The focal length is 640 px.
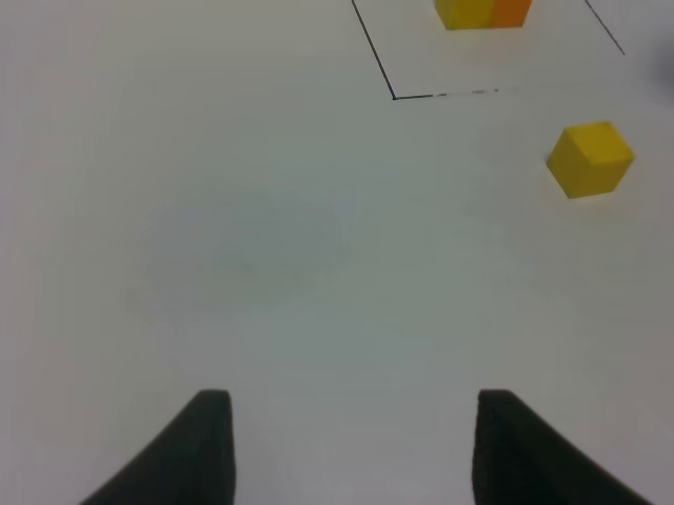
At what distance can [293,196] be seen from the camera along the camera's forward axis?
470 mm

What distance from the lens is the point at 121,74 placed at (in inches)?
21.31

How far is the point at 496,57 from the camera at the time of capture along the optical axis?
58.0 centimetres

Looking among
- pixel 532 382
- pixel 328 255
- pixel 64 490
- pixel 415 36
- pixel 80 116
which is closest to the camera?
pixel 64 490

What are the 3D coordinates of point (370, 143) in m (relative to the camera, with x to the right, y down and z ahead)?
(0.027, -0.083, 0.506)

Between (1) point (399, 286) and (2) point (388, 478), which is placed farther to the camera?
(1) point (399, 286)

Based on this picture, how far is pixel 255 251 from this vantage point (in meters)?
0.438

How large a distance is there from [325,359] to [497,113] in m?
0.270

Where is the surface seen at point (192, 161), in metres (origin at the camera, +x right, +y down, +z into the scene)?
(-0.108, -0.066, 0.486)

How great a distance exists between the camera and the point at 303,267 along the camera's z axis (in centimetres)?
43.2

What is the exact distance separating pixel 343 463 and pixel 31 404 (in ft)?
0.588

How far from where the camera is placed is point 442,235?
0.455 metres

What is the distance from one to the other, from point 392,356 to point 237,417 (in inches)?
3.94

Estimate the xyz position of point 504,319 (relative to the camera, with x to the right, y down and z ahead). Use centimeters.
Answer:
(11.0, 4.6, 41.6)

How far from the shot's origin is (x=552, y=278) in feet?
1.434

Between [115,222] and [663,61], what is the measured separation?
0.494 meters

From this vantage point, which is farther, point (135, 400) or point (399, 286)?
point (399, 286)

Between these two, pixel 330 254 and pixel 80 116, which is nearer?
pixel 330 254

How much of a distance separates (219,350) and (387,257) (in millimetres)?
130

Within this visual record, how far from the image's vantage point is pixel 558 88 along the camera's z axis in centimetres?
55.7

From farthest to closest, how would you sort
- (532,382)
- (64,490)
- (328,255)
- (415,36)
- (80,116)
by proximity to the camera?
(415,36) → (80,116) → (328,255) → (532,382) → (64,490)

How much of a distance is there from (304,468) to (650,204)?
321mm

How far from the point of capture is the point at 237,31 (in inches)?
23.01
